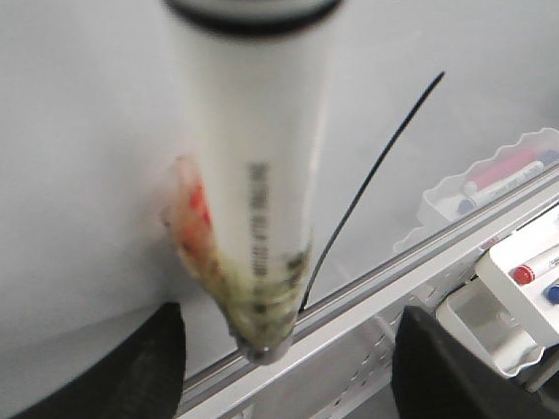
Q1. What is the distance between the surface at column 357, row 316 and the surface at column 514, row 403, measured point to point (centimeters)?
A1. approximately 18 cm

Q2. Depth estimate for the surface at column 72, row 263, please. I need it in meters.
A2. approximately 0.09 m

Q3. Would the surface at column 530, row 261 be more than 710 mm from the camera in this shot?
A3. no

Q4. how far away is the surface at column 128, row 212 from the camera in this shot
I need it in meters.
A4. approximately 0.09 m

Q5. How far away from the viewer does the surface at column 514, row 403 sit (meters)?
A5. approximately 0.08 m

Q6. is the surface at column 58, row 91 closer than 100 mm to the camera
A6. yes

